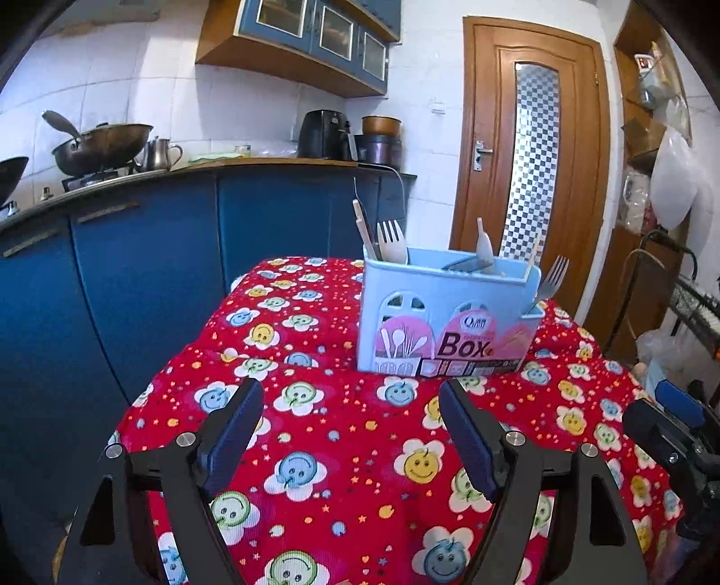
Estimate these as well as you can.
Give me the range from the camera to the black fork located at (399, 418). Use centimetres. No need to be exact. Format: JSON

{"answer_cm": null}

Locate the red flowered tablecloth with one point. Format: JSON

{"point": [351, 450]}

